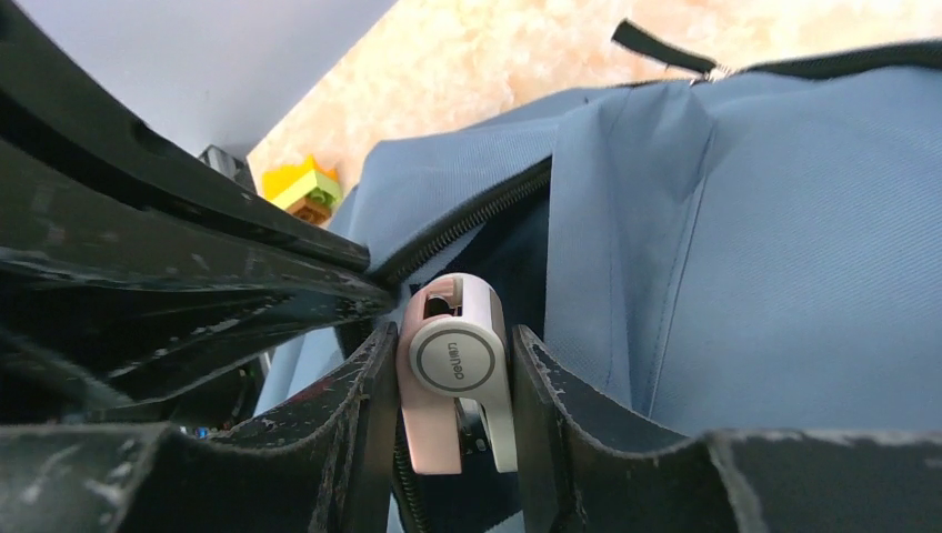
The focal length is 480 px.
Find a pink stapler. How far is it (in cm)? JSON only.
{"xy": [452, 343], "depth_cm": 12.7}
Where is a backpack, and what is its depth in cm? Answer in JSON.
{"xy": [691, 221], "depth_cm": 18.1}
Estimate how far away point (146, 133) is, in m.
0.11
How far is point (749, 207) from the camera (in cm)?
17.3
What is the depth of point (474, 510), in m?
0.15
